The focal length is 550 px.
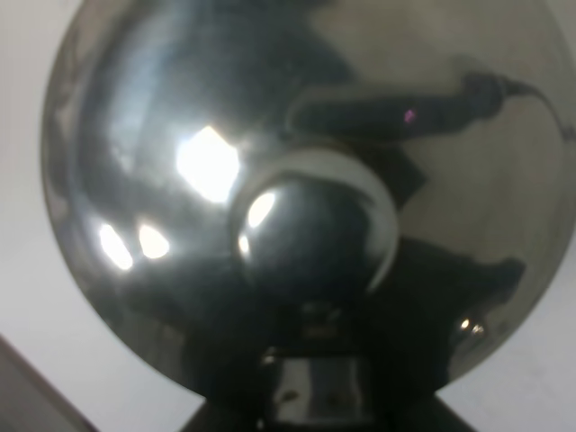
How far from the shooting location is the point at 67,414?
0.980 feet

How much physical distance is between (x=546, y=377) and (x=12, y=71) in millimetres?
304

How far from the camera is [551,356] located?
0.271 metres

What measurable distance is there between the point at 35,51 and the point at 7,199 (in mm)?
76

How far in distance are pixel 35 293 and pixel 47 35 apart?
0.131 meters

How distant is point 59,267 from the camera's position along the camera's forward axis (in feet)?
0.943

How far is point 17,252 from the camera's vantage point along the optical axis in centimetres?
28.8

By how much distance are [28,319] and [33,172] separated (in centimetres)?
7.8

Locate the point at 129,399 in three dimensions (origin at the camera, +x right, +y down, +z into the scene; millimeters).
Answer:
(-86, 97, 295)

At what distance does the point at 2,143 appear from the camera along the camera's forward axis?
0.280m

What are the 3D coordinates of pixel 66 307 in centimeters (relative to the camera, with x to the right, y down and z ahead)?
(-11.7, 4.8, 29.0)

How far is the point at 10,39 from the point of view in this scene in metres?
0.271

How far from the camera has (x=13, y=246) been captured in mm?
288

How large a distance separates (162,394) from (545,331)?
0.197 metres

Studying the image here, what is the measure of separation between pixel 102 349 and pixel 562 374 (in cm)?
23.4

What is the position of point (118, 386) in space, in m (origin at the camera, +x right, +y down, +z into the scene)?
(-0.091, 0.090, 0.294)

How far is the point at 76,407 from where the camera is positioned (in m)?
0.298

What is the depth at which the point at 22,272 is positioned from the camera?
11.39 inches
